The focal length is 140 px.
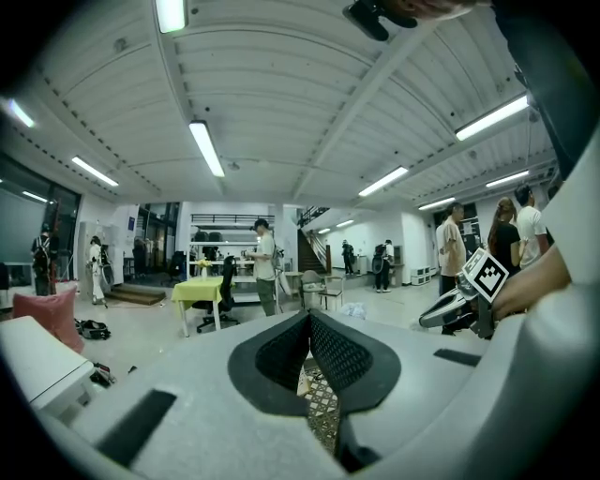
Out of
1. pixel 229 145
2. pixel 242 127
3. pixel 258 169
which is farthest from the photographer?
pixel 258 169

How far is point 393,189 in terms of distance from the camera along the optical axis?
3.572m

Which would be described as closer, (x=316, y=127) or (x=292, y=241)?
(x=316, y=127)

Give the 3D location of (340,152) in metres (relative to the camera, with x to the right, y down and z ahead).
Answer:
(0.618, -1.564, 2.233)

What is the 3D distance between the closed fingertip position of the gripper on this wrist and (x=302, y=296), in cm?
296.4

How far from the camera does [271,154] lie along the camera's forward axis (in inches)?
88.08

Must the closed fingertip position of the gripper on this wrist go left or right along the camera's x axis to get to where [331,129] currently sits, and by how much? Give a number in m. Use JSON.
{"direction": "right", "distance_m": 0.345}

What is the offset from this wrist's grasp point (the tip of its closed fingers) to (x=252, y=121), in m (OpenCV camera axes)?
(-0.715, -1.650, 1.390)

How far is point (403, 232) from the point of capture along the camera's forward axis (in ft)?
12.987

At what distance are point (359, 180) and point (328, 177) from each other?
791mm

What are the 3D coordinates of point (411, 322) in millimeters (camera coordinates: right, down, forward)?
(1689, 1305, 1785)

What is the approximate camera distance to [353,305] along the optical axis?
1.646 ft

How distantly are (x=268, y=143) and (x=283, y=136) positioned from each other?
0.293 meters

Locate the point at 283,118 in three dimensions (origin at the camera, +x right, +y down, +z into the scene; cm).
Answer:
(-29.1, -161.2, 151.8)

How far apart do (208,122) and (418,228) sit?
6.204 meters

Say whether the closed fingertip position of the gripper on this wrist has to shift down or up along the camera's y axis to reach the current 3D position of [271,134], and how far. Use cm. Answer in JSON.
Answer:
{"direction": "up", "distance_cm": 163.0}

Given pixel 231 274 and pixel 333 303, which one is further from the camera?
pixel 333 303

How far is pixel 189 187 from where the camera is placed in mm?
2922

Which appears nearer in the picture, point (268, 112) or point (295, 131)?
point (268, 112)

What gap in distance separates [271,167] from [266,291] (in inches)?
91.18

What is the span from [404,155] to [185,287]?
13.503 ft

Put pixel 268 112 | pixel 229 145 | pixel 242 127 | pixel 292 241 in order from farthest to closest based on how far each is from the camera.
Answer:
pixel 292 241 → pixel 229 145 → pixel 242 127 → pixel 268 112

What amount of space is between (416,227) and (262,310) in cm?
538.7

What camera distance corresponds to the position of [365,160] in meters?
2.438

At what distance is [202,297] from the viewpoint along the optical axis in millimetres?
1496

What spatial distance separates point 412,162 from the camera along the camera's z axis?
7.519 feet

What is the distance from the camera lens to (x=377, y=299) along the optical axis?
10.073 feet
